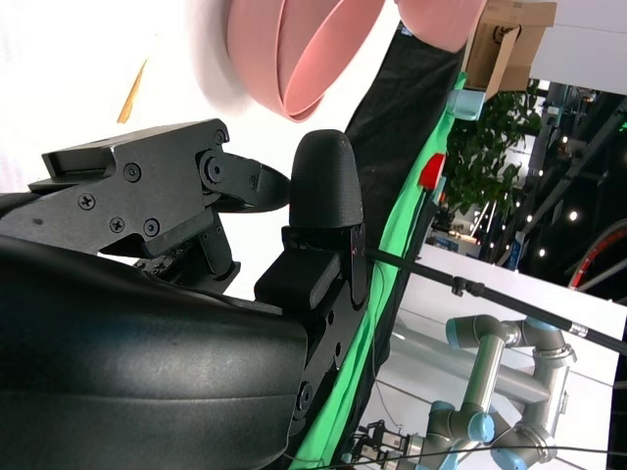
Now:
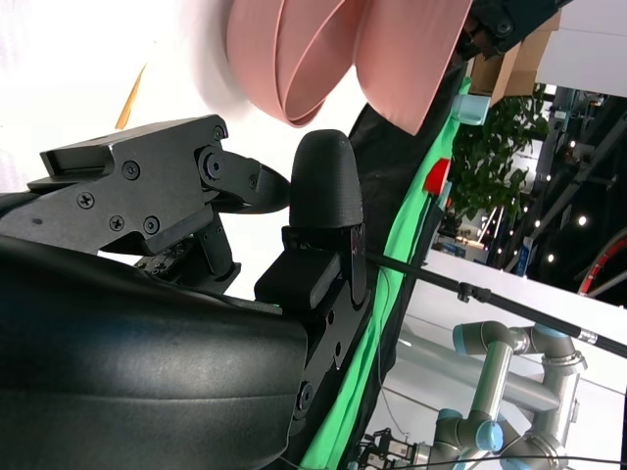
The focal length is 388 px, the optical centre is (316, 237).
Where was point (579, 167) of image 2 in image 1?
[571, 163]
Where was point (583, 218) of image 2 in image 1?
[574, 214]
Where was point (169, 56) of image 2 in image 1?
[171, 50]
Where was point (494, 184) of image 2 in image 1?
[487, 179]
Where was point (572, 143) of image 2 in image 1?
[564, 139]
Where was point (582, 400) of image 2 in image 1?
[571, 392]
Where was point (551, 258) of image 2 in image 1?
[542, 252]
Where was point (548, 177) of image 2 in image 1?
[540, 172]
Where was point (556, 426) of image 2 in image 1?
[546, 417]
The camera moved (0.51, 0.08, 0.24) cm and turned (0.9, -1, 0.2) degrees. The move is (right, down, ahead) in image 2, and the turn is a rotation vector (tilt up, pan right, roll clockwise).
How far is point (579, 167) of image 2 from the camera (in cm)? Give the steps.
Match in image 1: (571, 163)
Lens distortion: small
Without the rotation = (571, 163) rotated by (-0.9, 1, -0.2) degrees = (580, 168)
Disparity in x = 580 - 579 = 1 px, too small to triangulate
Estimated depth: about 445.7 cm
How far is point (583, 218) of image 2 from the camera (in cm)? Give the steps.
Match in image 1: (574, 214)
Lens distortion: small
Without the rotation = (574, 214) rotated by (-0.9, 1, -0.2) degrees = (584, 219)
Disparity in x = 584 - 583 = 1 px, too small to triangulate
Estimated depth: about 443.6 cm
